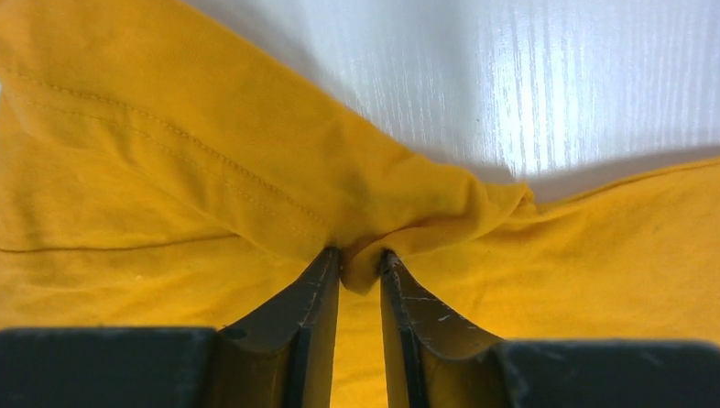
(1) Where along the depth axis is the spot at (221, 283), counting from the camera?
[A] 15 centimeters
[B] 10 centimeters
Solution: [A]
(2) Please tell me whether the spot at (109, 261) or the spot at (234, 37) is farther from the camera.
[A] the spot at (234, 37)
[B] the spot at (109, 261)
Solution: [B]
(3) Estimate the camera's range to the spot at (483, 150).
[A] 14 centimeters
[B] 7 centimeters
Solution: [A]
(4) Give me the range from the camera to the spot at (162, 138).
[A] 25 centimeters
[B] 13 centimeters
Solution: [B]
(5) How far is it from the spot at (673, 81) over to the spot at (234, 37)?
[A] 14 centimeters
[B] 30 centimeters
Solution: [A]
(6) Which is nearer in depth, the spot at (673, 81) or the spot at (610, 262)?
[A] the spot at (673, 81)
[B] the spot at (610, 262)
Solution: [A]
